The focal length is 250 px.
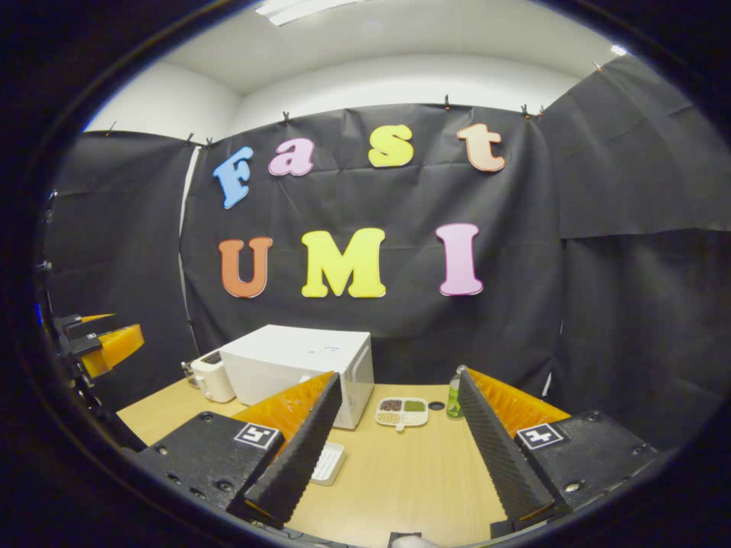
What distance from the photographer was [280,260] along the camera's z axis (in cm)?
106.1

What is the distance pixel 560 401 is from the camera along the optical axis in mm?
642

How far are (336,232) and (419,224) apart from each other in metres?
0.340

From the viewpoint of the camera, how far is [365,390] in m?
0.704

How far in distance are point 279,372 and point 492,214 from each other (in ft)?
3.158

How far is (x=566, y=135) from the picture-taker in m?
0.581

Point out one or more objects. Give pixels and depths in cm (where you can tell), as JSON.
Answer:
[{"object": "food tray", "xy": [402, 412], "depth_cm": 63.5}, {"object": "table", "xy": [398, 479]}]

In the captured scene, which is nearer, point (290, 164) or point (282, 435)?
point (282, 435)

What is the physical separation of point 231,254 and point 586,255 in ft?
5.173

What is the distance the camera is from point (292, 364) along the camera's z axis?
1.876ft

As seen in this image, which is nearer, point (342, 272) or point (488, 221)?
point (488, 221)

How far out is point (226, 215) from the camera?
1.124m

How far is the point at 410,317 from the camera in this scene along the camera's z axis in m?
0.951

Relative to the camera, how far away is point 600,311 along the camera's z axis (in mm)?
531

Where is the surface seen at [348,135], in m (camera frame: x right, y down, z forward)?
(-0.100, -0.734, 0.970)

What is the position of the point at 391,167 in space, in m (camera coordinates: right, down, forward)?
(0.102, -0.524, 0.957)

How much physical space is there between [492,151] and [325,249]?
2.896 ft

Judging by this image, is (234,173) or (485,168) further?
(234,173)
